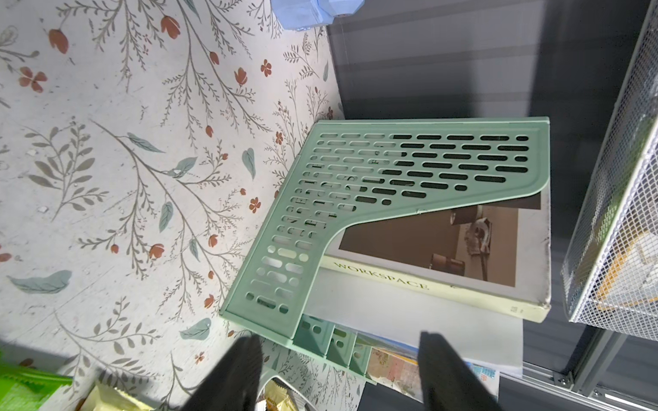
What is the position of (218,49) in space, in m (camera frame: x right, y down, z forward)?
(-0.101, -0.135, 0.260)

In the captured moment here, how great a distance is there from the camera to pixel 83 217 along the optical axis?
0.192 metres

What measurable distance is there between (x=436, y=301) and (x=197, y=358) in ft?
0.757

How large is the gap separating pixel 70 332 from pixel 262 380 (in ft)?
0.526

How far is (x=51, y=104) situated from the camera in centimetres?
17.0

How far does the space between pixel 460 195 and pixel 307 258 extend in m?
0.158

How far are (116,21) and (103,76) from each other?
0.120 ft

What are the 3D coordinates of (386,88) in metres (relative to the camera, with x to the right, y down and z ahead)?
(0.094, -0.180, 0.459)

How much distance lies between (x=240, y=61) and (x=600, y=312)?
20.65 inches

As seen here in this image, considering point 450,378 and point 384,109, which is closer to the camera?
point 450,378

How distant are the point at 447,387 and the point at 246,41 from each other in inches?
12.20

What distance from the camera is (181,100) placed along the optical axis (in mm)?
237

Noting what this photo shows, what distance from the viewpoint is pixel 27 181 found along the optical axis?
0.547 ft

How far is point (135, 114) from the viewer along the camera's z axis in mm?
209

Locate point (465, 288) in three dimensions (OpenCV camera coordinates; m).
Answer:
(0.107, 0.060, 0.229)

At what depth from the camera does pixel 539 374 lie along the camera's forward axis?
70.4 cm

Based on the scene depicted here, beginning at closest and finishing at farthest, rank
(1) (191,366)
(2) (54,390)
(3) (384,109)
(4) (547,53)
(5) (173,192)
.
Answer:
(2) (54,390), (5) (173,192), (1) (191,366), (4) (547,53), (3) (384,109)

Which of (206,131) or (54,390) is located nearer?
(54,390)

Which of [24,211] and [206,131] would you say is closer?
[24,211]

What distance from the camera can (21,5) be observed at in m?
0.153

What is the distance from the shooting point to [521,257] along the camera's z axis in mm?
224

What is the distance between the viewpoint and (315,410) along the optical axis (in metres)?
0.396

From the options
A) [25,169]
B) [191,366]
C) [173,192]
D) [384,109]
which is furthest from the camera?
[384,109]
